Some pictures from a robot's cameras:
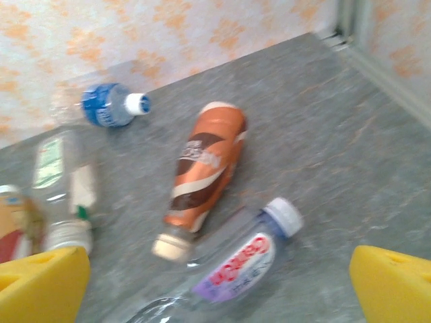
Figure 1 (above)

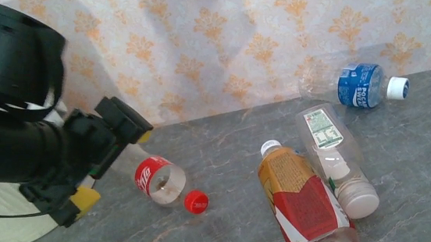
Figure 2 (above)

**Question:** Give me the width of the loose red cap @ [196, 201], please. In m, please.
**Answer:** 0.032 m

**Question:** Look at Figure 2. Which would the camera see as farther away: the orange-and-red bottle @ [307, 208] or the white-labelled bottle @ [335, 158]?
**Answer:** the white-labelled bottle

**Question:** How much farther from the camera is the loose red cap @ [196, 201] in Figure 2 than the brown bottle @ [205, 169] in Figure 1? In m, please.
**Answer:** 0.151 m

